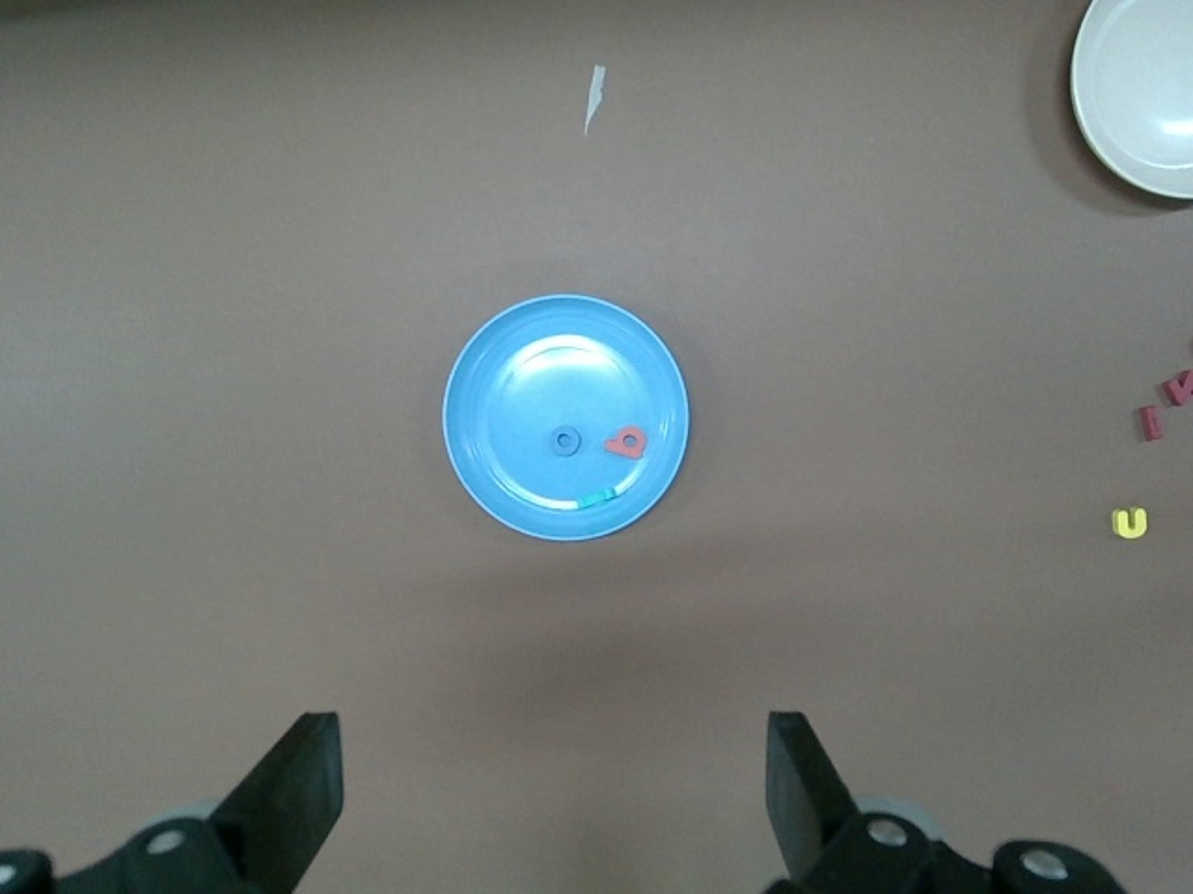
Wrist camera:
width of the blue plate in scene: 7.7in.
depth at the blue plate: 23.6in.
